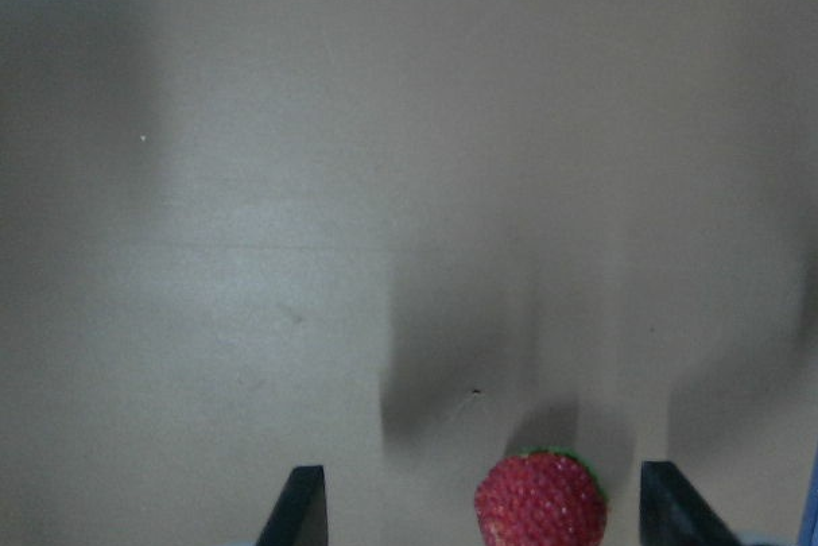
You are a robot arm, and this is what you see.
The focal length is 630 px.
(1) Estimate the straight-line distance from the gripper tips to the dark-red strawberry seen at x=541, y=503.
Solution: 2.2 centimeters
